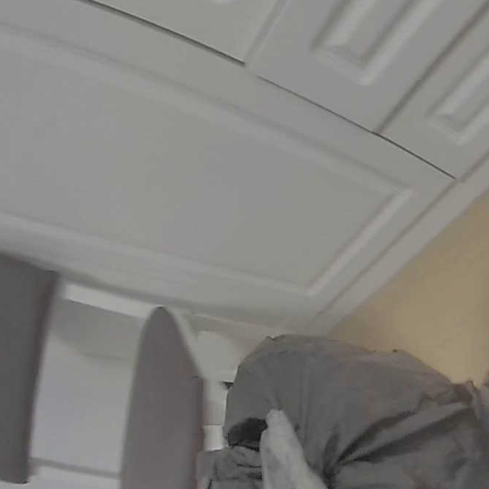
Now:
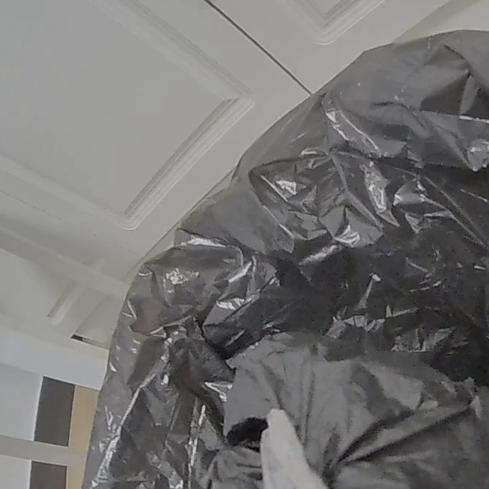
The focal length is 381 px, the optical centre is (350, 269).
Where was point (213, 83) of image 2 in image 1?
[382, 186]
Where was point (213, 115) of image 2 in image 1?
[381, 207]
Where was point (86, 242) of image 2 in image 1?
[274, 310]
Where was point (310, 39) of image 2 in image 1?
[452, 142]
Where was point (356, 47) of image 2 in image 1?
[484, 139]
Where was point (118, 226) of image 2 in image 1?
[302, 295]
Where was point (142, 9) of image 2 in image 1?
[328, 148]
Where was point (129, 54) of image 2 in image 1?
[319, 179]
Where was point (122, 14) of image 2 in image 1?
[312, 154]
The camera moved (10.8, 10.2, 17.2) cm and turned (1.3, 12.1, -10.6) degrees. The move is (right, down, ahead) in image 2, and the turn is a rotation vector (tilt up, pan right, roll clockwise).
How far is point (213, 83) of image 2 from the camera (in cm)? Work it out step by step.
In image 1: (382, 186)
Lens distortion: too large to triangulate
Depth ≈ 39.9 cm
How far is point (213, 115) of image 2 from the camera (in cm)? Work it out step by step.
In image 1: (381, 207)
Lens distortion: too large to triangulate
Depth ≈ 43.5 cm
